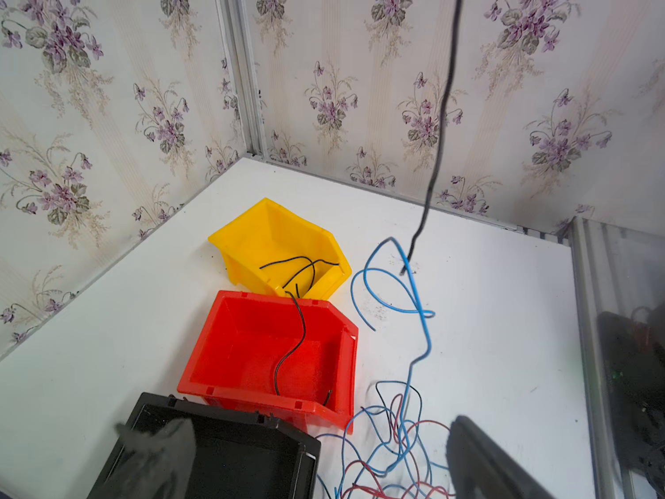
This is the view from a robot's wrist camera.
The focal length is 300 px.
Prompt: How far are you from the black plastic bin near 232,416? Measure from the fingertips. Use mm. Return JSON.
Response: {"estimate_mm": 220}

